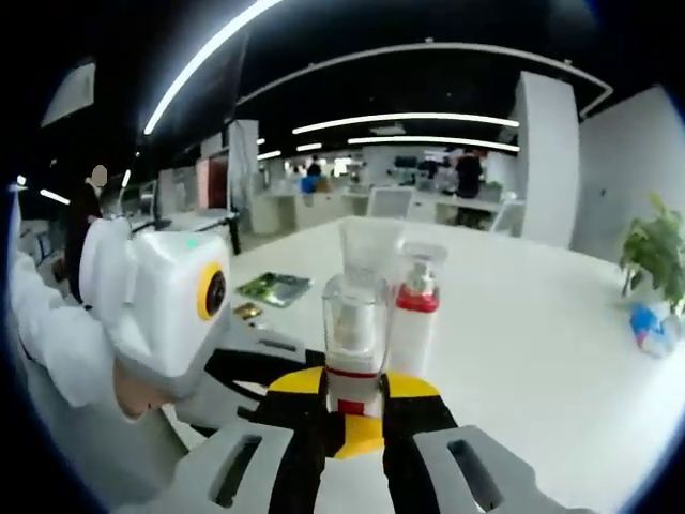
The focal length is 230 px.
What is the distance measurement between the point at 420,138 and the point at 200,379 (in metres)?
4.565

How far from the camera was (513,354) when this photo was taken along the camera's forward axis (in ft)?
0.862

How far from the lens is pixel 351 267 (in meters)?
0.209

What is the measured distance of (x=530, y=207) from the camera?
2053 mm

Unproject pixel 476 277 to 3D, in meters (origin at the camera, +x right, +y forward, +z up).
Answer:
(0.300, 0.508, -0.025)

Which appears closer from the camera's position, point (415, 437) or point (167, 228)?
point (415, 437)

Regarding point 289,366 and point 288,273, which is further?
point 288,273

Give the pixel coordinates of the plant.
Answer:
(653,252)

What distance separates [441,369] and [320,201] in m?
2.755

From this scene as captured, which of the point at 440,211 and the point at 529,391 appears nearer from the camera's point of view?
the point at 529,391

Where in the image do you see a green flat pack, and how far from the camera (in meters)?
[273,287], 0.478 meters

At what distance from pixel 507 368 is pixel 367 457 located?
8.69 inches

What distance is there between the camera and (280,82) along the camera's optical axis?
2406mm

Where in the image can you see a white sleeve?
[43,332]

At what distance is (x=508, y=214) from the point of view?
62.09 inches

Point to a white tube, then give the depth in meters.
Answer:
[369, 241], 0.196 meters

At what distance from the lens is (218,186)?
676mm

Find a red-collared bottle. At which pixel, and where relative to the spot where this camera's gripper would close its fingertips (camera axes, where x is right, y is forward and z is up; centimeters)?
[415, 305], offset (3.8, 5.6, 2.3)

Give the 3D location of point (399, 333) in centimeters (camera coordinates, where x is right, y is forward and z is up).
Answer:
(4.0, 19.9, -6.0)

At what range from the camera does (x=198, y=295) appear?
0.076 meters

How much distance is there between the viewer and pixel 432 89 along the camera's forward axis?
2.890 m

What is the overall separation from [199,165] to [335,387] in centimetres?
105.2
